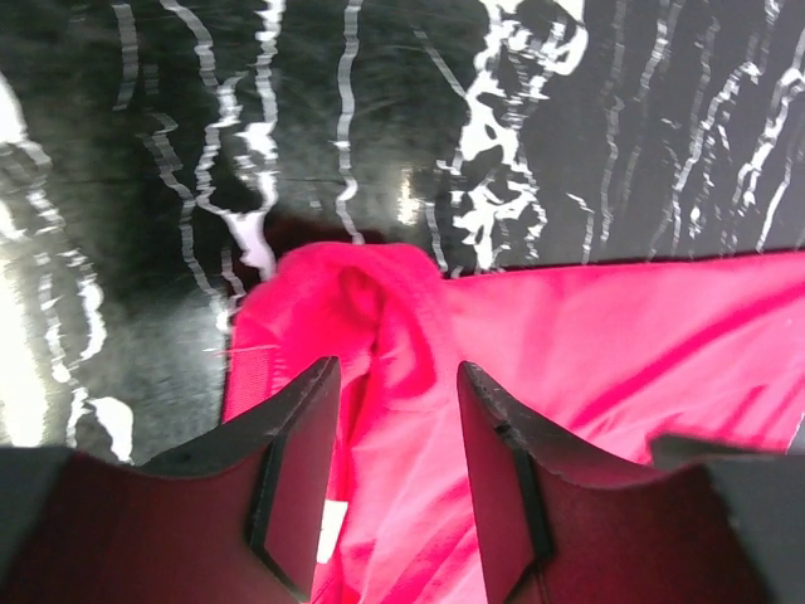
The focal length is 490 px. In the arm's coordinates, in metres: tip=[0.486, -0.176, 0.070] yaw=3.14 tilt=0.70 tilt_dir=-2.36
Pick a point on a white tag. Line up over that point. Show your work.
White tag: pixel (333, 515)
Going straight down, the gripper lands at: (352, 330)
Error right in the picture: about -0.011 m
Error up in the picture: about -0.081 m
Picture right, in the arm's axes = (cos(yaw), sin(yaw)) = (cos(3.14), sin(3.14)) = (-1.000, 0.002)
Picture up, in the arm's axes = (-sin(yaw), cos(yaw)) = (-0.002, -1.000)
Move = error right * picture right + error up * picture up = -0.011 * (-1.000, 0.002) + (-0.081) * (-0.002, -1.000) = (0.011, 0.081) m
Target = tip + move = (0.486, -0.176) + (0.011, 0.081) = (0.497, -0.095) m
Distance to move = sqrt(0.011^2 + 0.081^2) = 0.082 m
Lined up to begin with (within 0.02 m)? 0.082 >= 0.02, so no
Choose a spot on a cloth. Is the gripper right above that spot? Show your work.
Cloth: pixel (627, 352)
Going straight down, the gripper lands at: (352, 330)
Error right in the picture: about 0.189 m
Error up in the picture: about -0.065 m
Picture right, in the arm's axes = (cos(yaw), sin(yaw)) = (cos(3.14), sin(3.14)) = (-1.000, 0.002)
Picture up, in the arm's axes = (-sin(yaw), cos(yaw)) = (-0.002, -1.000)
Move = error right * picture right + error up * picture up = 0.189 * (-1.000, 0.002) + (-0.065) * (-0.002, -1.000) = (-0.189, 0.065) m
Target = tip + move = (0.486, -0.176) + (-0.189, 0.065) = (0.297, -0.111) m
Distance to move = sqrt((-0.189)^2 + 0.065^2) = 0.200 m
Lined up (within 0.02 m)? 0.200 >= 0.02, so no
